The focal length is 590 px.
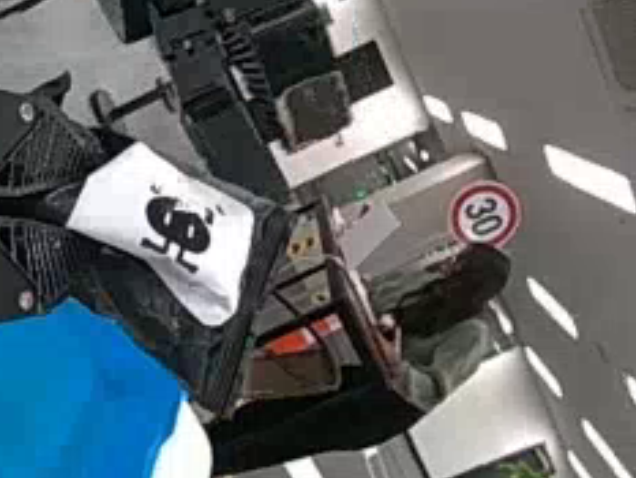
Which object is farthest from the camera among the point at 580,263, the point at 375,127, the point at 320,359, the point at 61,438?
the point at 375,127

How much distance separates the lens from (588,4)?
311.3 centimetres

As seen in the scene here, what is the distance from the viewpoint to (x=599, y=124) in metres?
3.633

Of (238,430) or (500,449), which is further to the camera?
(500,449)

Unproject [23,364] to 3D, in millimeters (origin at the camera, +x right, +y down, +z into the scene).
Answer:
(-274, 116, 540)

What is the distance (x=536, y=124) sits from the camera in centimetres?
445.0

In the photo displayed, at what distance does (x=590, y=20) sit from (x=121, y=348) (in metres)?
3.278

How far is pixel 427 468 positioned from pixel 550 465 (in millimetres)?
1419

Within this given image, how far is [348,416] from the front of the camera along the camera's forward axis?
2.054 m

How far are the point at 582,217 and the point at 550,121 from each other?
767 millimetres

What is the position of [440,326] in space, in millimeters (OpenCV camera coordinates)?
(437, 312, 2188)

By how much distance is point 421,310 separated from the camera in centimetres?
217.1

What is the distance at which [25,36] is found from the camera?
99.89 inches

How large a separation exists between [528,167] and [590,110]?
1350 millimetres

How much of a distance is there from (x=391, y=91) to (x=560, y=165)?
9.937 feet

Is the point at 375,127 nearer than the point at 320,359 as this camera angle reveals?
No

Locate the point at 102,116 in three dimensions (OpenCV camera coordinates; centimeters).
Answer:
(-114.0, -64.8, 302.7)

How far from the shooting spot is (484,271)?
7.156ft

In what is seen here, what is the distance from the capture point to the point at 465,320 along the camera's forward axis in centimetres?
221.0

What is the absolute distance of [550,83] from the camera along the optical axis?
395.5 centimetres

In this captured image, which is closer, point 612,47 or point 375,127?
point 612,47

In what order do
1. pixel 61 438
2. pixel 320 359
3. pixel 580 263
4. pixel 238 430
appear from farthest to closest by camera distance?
pixel 580 263
pixel 320 359
pixel 238 430
pixel 61 438

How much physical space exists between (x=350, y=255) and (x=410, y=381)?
0.483 metres
